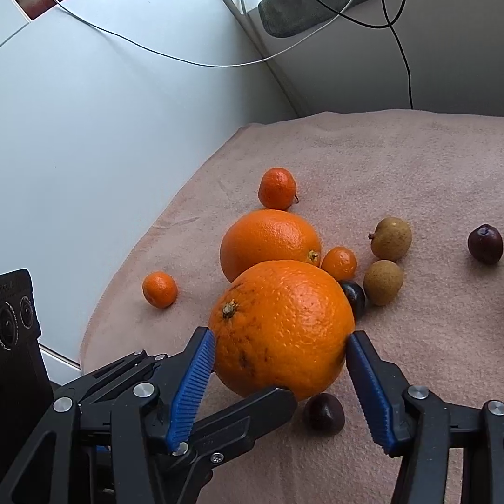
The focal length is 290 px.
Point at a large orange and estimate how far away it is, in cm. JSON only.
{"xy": [283, 329], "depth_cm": 10.9}
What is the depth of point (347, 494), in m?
0.110
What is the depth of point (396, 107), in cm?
40.3
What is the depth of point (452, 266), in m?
0.160
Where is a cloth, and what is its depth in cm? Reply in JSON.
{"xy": [438, 164], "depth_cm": 21.1}
